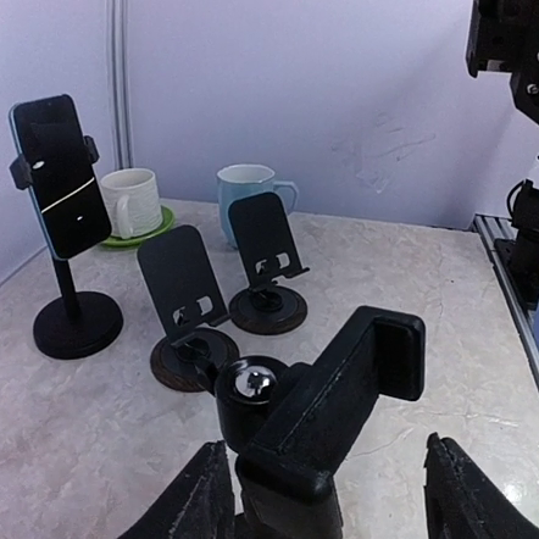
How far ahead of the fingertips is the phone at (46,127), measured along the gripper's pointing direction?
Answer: Close to 26.8 centimetres.
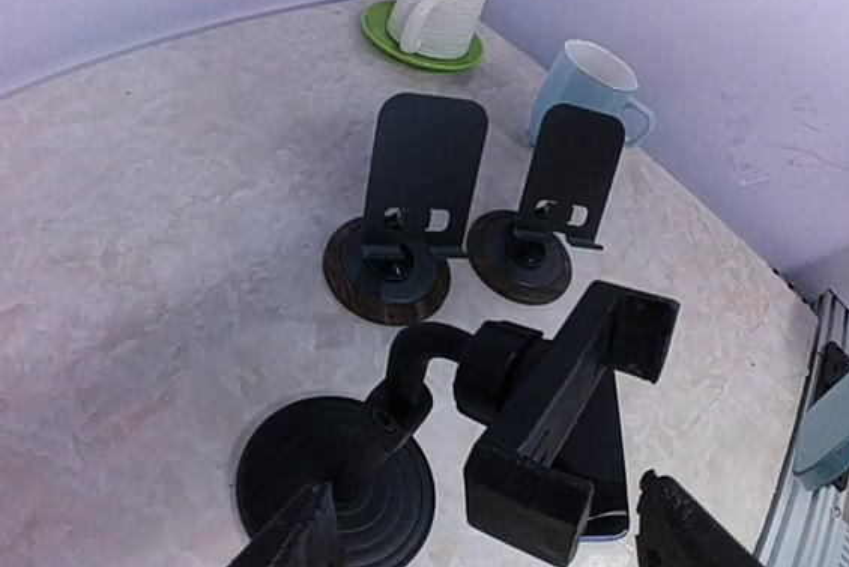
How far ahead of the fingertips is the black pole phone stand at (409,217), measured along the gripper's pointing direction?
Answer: Close to 23.5 centimetres.
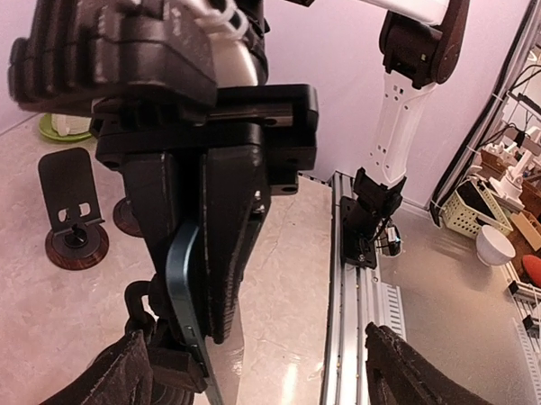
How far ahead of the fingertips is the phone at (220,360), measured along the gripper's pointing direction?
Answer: Close to 2.4 centimetres.
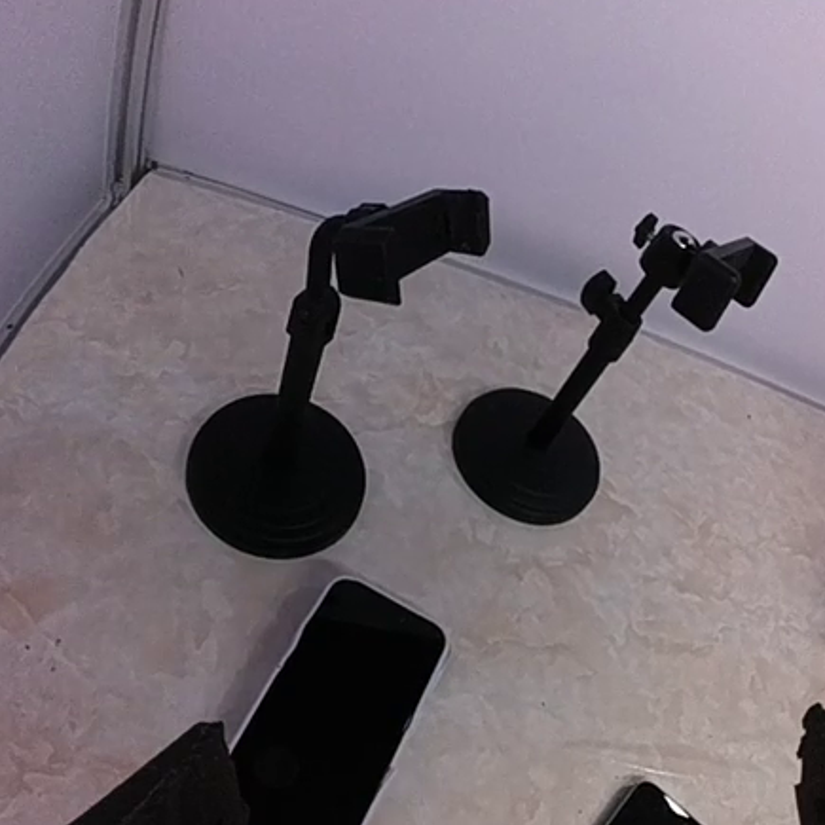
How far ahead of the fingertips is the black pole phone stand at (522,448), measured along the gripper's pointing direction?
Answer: Close to 35.7 centimetres.
